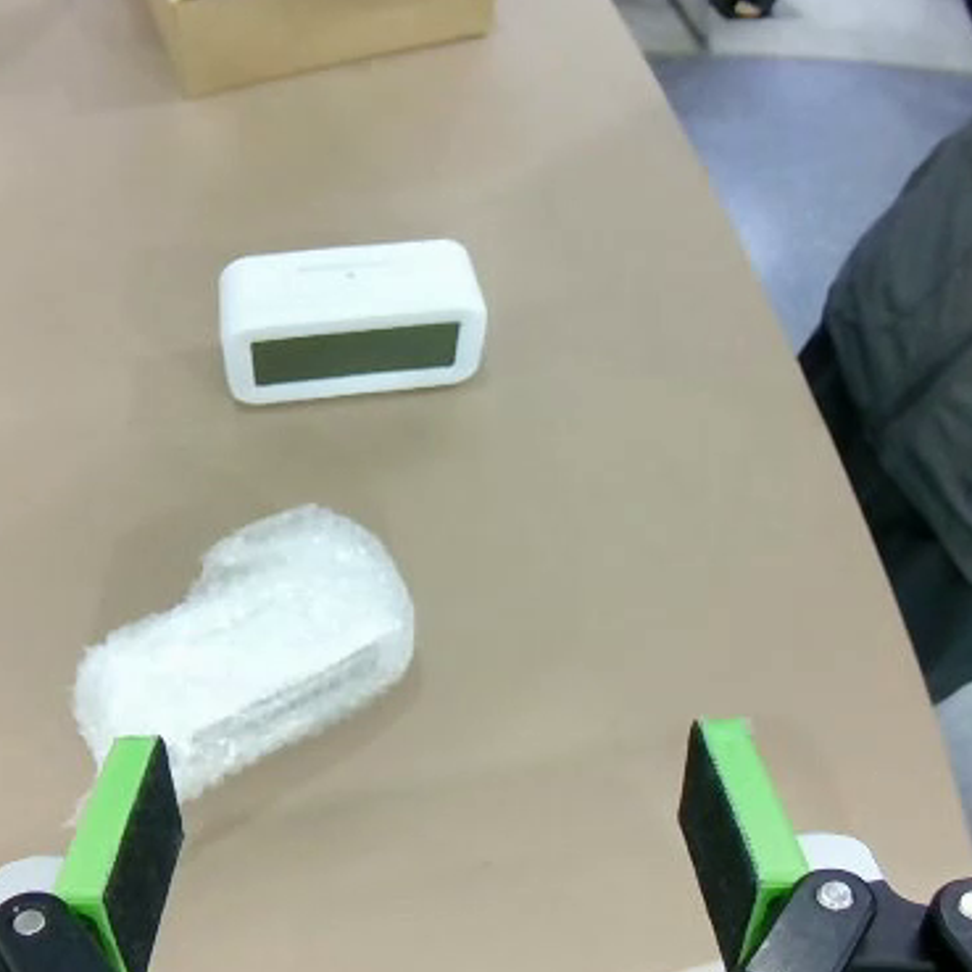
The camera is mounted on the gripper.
The bare clock located at (354, 320) is the target; the vertical direction the wrapped clock located at (251, 654) needs to travel in the image is up.
To sit at the horizontal centre of the frame, the wrapped clock located at (251, 654) should move right.
